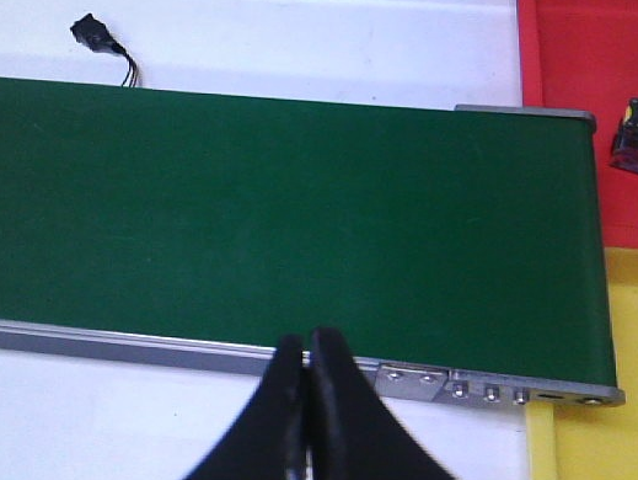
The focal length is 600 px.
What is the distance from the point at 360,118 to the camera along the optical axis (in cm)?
34.7

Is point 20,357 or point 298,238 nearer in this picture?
point 298,238

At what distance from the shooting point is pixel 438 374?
29.0cm

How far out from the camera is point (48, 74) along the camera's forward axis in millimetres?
452

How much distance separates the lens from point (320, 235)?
31.9 centimetres

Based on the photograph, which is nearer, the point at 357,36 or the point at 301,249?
the point at 301,249

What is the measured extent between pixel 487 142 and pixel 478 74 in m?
0.12

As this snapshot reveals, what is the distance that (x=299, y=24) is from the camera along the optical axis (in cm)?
46.8

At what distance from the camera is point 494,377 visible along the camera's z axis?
28.8 centimetres

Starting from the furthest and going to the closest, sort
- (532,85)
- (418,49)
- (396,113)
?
(418,49), (532,85), (396,113)

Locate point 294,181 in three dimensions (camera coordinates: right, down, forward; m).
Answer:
(-0.014, -0.032, 0.333)

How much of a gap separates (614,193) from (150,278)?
0.967ft

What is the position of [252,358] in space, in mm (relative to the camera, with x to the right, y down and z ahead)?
(-33, 59, 304)

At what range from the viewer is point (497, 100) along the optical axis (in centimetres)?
43.3

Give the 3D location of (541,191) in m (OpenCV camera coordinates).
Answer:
(0.119, -0.026, 0.327)

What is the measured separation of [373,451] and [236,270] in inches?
9.53

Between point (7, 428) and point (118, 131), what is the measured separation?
181 millimetres

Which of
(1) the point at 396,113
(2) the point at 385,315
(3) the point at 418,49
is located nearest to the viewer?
(2) the point at 385,315

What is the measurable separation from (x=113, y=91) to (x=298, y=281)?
0.538 ft

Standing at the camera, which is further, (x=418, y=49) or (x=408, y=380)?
(x=418, y=49)

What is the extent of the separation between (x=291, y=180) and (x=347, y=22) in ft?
0.64

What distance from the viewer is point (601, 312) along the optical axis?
0.987 feet

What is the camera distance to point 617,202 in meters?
0.40
